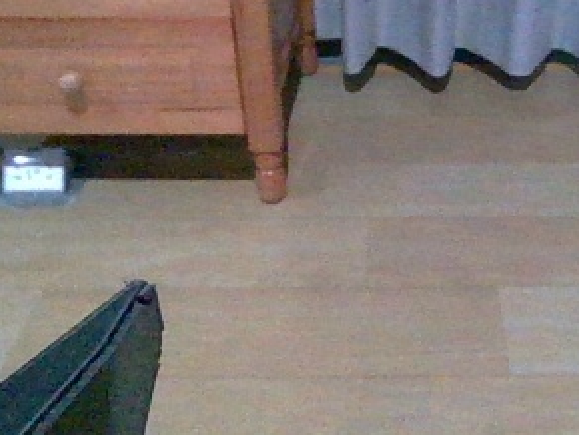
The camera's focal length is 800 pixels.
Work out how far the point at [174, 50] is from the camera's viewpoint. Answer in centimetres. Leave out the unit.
88.7
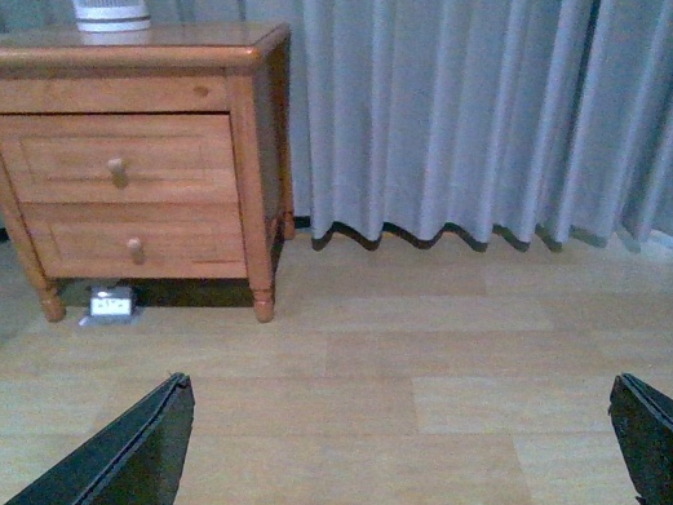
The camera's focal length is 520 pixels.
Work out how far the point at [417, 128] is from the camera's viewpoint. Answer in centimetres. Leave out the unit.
106.9
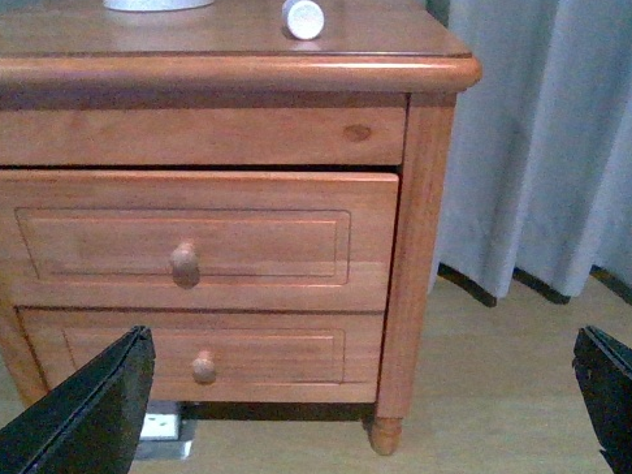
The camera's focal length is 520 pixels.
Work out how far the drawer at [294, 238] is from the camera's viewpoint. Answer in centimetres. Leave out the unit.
46.6
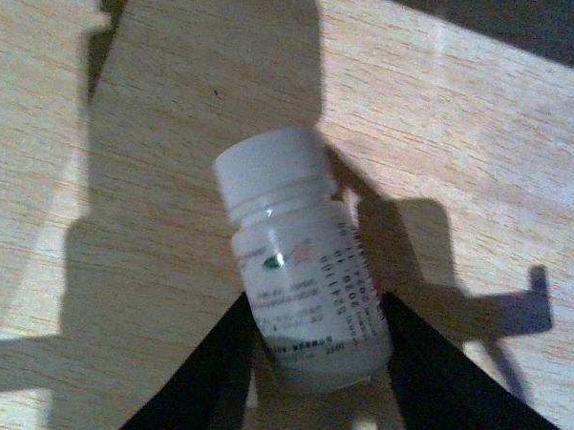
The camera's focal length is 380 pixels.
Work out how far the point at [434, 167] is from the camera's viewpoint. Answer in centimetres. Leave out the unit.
11.6
